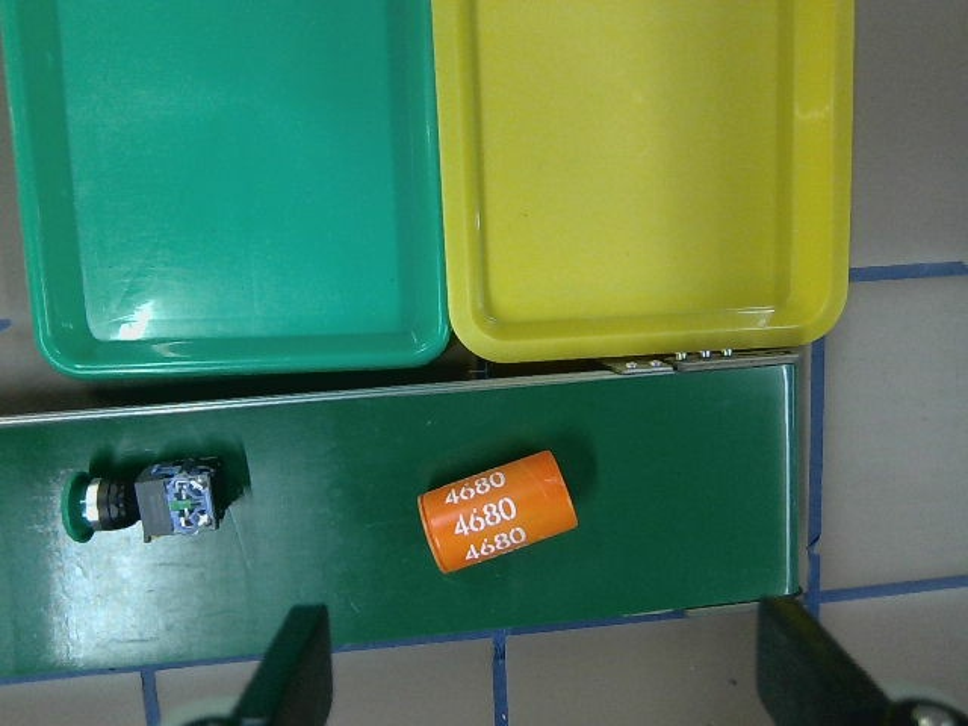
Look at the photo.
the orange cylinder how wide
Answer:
The orange cylinder: about 4.7 cm.
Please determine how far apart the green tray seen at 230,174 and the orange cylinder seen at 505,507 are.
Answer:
Roughly 26.6 cm in a straight line.
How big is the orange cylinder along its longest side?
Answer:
My estimate is 8.1 cm.
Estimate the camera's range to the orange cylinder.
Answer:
Somewhere near 39.1 cm.
